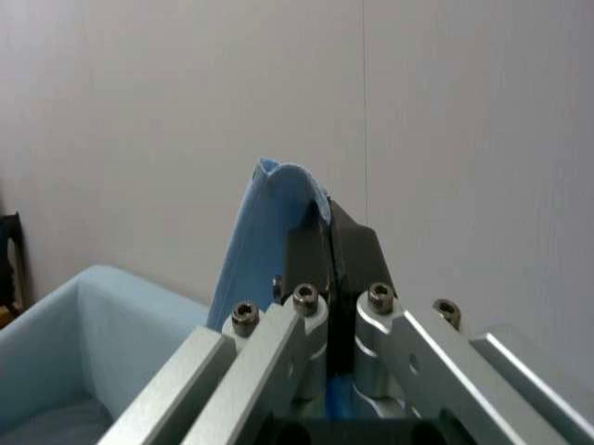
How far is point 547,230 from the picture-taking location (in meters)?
0.39

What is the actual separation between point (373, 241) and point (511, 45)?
0.40 meters

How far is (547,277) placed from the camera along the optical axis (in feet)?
1.29

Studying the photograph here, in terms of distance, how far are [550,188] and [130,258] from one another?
1.19 metres

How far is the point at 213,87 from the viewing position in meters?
0.71

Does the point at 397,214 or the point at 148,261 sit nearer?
the point at 397,214

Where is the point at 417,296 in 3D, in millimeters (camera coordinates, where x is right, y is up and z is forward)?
(205, -91, 500)

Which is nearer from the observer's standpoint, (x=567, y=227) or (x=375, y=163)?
(x=567, y=227)

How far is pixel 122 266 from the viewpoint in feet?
3.78

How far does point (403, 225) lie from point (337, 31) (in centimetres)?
27.3

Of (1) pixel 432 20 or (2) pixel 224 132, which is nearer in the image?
(1) pixel 432 20

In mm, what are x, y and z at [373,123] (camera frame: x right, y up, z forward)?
(134, 127, 505)

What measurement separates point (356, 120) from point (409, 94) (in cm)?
9.2

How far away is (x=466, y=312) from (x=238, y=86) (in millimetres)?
552

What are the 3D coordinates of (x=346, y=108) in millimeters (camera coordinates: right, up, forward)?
(92, 153, 529)

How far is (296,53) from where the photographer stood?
566 millimetres

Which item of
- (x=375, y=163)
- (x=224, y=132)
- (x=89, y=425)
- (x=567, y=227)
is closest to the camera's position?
(x=567, y=227)

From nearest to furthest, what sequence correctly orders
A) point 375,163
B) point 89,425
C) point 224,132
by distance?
point 375,163, point 224,132, point 89,425

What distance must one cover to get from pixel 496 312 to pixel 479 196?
131 mm

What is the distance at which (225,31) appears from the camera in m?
0.66

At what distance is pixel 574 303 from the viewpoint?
1.247ft

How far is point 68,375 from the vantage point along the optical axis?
113.8 centimetres

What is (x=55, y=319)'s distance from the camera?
110.5cm
